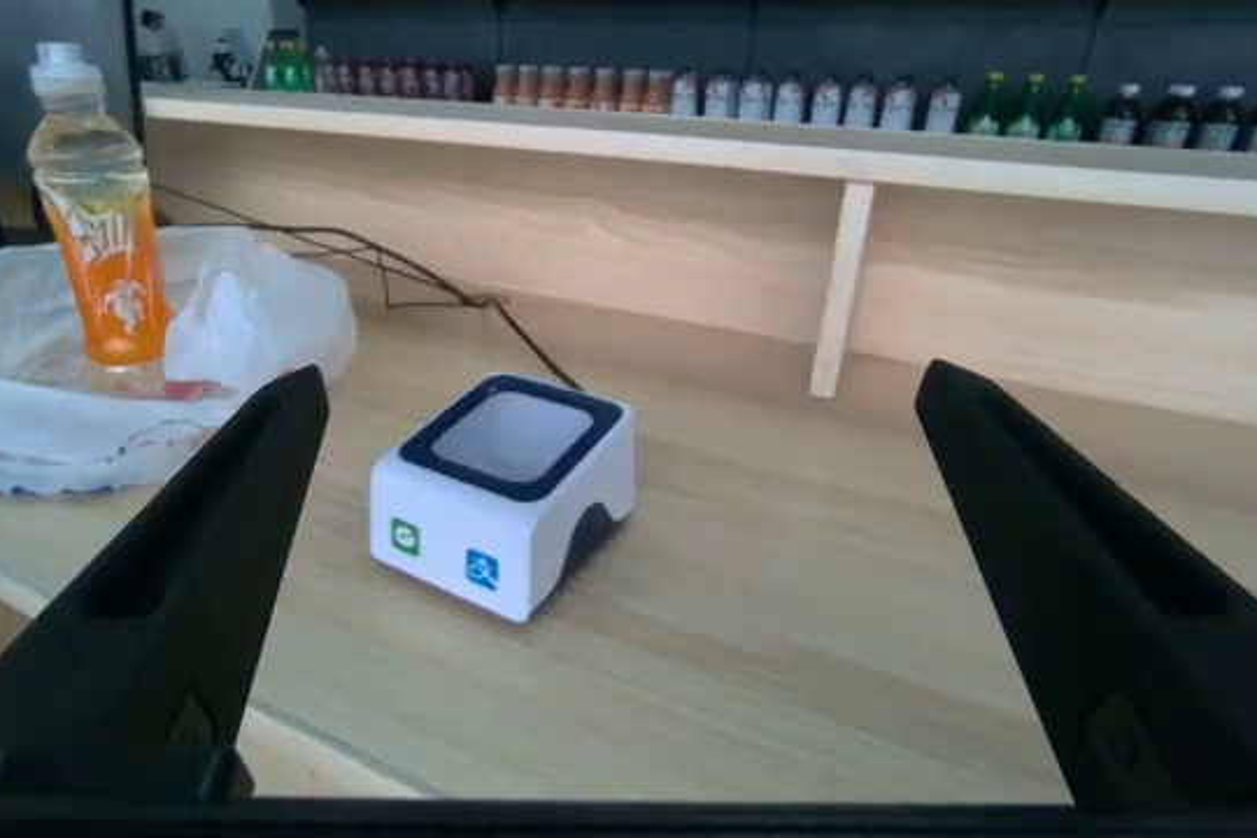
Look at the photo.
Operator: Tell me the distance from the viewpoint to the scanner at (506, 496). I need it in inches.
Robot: 13.2 inches
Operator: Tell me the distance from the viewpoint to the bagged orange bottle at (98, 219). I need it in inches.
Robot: 20.2 inches
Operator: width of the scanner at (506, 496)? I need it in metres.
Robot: 0.110 metres
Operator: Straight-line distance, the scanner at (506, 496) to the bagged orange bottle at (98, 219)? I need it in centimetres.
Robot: 38.6 centimetres
